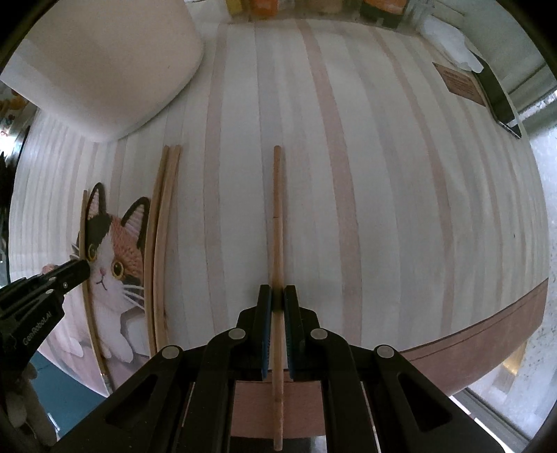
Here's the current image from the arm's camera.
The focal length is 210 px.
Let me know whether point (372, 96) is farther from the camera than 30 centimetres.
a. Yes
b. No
b
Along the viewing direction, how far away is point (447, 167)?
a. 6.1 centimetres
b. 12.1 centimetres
b
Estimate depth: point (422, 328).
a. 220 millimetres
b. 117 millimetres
b
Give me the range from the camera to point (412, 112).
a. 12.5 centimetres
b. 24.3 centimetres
a
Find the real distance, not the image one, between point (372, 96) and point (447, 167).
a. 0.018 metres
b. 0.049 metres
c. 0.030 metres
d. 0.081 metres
d
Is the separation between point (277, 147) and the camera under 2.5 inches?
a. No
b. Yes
a
